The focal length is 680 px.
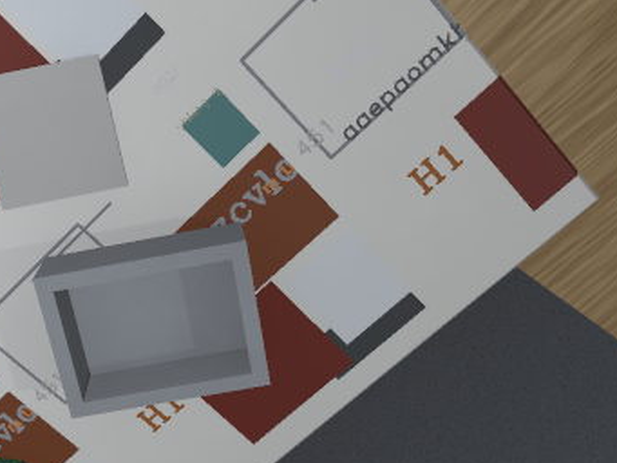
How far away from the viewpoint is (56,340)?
0.972 feet

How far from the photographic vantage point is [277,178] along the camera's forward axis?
1.064 ft

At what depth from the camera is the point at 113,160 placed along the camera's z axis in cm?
30.5

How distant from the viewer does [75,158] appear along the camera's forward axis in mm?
302

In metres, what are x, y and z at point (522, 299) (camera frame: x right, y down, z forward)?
(0.245, 0.082, 0.862)

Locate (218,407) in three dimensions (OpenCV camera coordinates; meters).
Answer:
(-0.049, 0.093, 0.354)

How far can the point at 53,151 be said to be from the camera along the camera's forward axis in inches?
11.76

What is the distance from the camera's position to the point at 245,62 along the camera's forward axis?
30.7 centimetres

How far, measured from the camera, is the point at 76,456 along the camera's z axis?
0.348 m

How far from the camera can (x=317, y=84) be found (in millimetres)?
315
